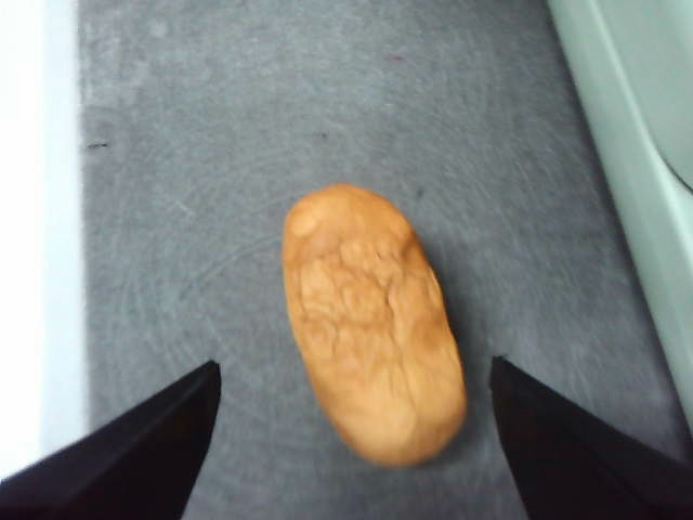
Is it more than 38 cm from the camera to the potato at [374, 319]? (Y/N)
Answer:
N.
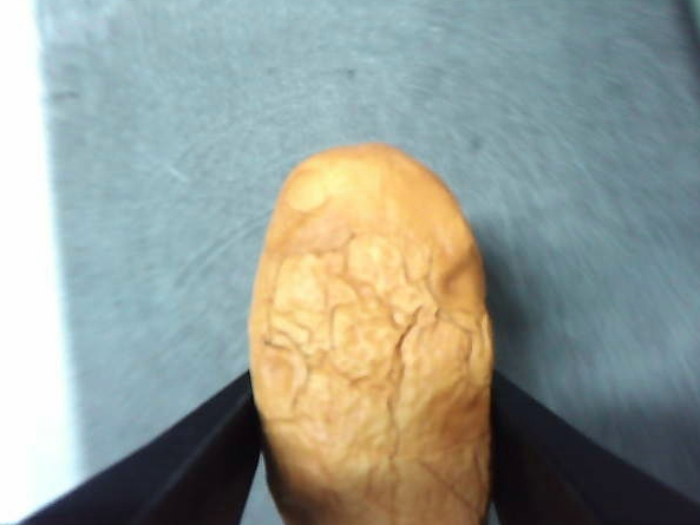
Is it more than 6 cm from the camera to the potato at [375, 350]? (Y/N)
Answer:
Y.
